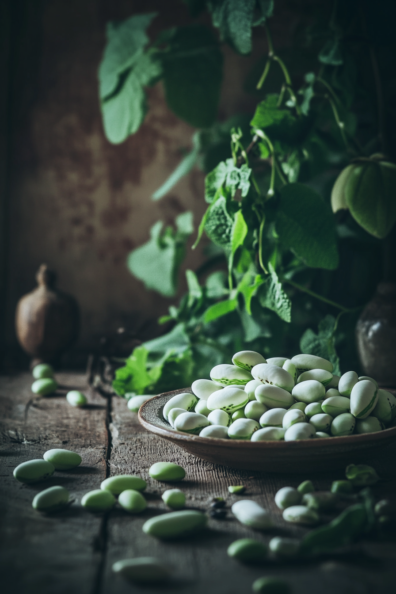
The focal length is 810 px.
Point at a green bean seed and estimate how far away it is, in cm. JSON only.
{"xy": [175, 524], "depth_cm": 35.1}
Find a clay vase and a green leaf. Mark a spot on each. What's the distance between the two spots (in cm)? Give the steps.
Clay vase: at (46, 319), depth ≈ 62.0 cm
Green leaf: at (193, 75), depth ≈ 57.5 cm
Gap in the image plane ≈ 20.9 cm
Depth gap = 62.0 − 57.5 = 4.5 cm
Total distance = √(gap in the image plane² + depth gap²) = √(20.9² + 4.5²) = 21.4 cm
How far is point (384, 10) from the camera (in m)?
0.528
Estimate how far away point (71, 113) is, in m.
0.701
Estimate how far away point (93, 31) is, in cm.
69.1
